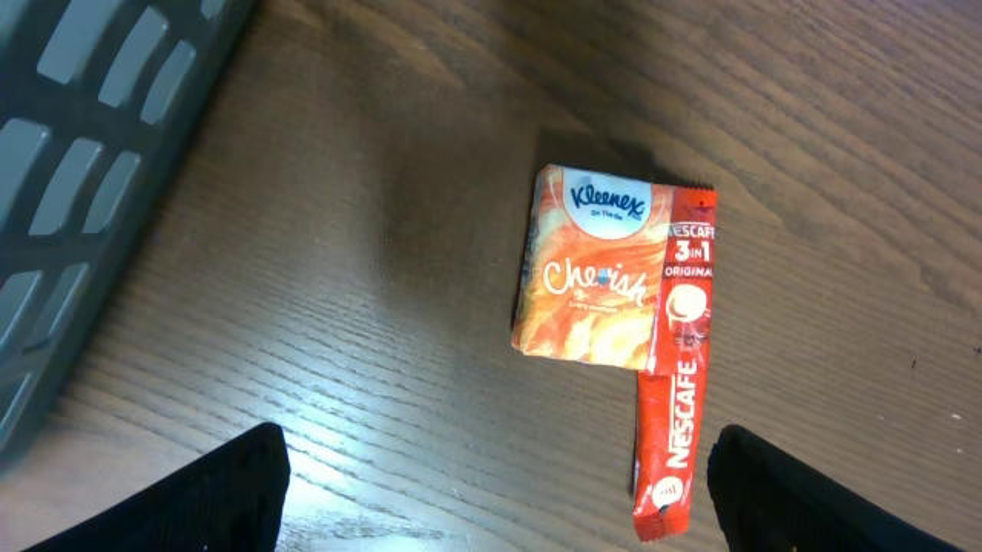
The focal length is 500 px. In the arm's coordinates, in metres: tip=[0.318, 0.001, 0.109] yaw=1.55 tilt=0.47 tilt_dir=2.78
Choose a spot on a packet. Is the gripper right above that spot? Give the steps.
Packet: pixel (616, 293)
Spot straight below the gripper: (445, 350)
Gap right in the picture ≈ 0.062 m
Gap up in the picture ≈ 0.025 m
Picture right, in the arm's axes = (cos(yaw), sin(yaw)) = (cos(1.55), sin(1.55)) = (0.021, 1.000)
Picture up, in the arm's axes = (-sin(yaw), cos(yaw)) = (-1.000, 0.021)
Move = gap right × picture right + gap up × picture up = 0.062 × (0.021, 1.000) + 0.025 × (-1.000, 0.021) = (-0.024, 0.063) m
New position = tip + move = (0.318, 0.001) + (-0.024, 0.063) = (0.294, 0.064) m
Length of the move = √((-0.024)² + 0.063²) = 0.067 m
Lined up (within 0.02 m)? 0.067 ≥ 0.02, so no
